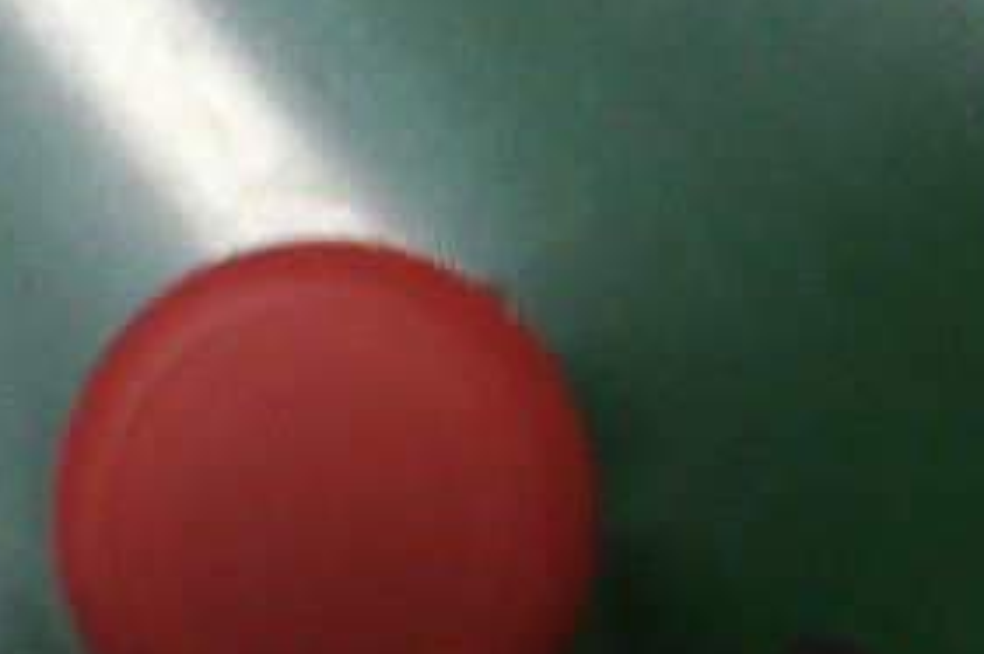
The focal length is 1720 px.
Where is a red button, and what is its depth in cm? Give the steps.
Position in the image: (330, 491)
Opposite edges: (57, 521), (593, 521)
Apparent span = 593 − 57 = 536 px
Physical span ≈ 3.9 cm
Distance from the camera = focal length × physical span / apparent span = 1720 × 3.9 / 536 = 12.5 cm
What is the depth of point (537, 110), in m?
0.196
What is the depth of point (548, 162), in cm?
19.5
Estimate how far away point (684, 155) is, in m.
0.194
